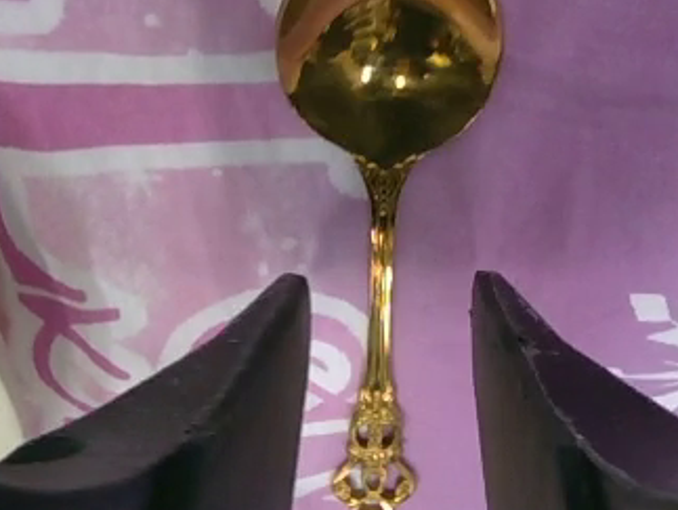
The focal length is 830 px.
**Question:** What's the depth to pixel (496, 347) (centimeters)?
**Answer:** 11.8 centimeters

**Question:** From this vantage point, how far off is pixel (353, 422) (centimeters)?
**Answer:** 19.3 centimeters

**Question:** Check whether the distance from the camera to pixel (618, 68) exceeds 9 centimeters.
**Answer:** yes

**Question:** I need to know which of pixel (318, 420) and pixel (257, 286) is farther from the camera.
**Answer:** pixel (318, 420)

**Question:** Estimate the true distance between pixel (318, 420) and pixel (53, 273). Use centimeters.
**Answer:** 6.8 centimeters

**Question:** Find the distance between pixel (341, 454) and the camera. Use centimeters.
**Answer:** 20.1 centimeters

**Question:** What's the distance to pixel (53, 273) from the camera position (centimeters)?
**Answer:** 15.8 centimeters

**Question:** What is the direct line distance between pixel (257, 286) and pixel (618, 68) (centimeters)?
**Answer:** 7.8 centimeters

